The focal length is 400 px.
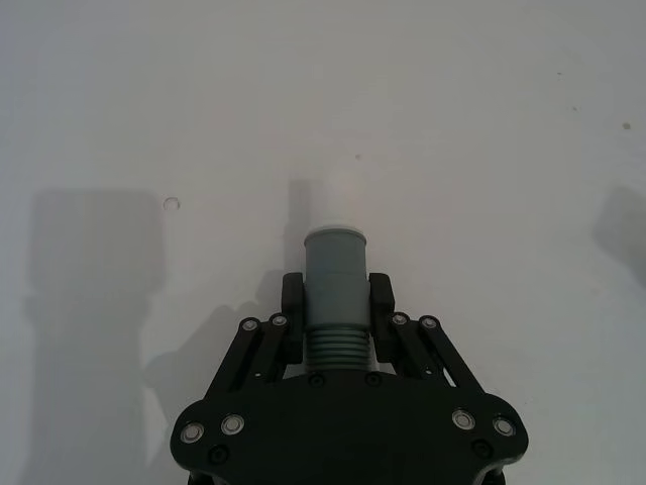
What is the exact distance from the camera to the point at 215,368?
15.9cm

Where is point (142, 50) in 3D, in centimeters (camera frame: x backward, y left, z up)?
(-20.4, 9.3, 10.0)

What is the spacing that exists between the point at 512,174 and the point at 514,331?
0.277 feet

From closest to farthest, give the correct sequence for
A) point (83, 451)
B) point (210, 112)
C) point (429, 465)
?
point (429, 465)
point (83, 451)
point (210, 112)

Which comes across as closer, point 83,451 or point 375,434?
point 375,434

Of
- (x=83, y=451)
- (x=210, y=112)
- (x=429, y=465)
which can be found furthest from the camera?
(x=210, y=112)

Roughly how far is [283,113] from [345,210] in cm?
6.2

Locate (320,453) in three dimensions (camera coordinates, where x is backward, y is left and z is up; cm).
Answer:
(-9.3, 0.0, -4.9)

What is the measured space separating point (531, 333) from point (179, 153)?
7.23 inches

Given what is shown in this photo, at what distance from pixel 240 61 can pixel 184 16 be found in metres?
0.042

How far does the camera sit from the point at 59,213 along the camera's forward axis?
0.553 feet

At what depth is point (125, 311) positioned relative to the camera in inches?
6.32

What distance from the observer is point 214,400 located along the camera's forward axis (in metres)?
0.105

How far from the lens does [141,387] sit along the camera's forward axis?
0.501 feet

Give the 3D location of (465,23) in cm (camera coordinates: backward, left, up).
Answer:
(-24.8, -9.0, 13.9)

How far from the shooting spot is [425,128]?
213 millimetres

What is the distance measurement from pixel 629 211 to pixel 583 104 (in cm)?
7.2

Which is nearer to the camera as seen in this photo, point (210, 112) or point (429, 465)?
point (429, 465)

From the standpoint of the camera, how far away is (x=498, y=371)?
0.171 m

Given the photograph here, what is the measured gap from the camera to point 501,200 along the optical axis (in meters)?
0.204

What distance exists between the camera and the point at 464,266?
187 millimetres

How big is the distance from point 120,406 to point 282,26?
20.6 centimetres

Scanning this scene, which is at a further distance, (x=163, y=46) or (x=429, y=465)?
(x=163, y=46)
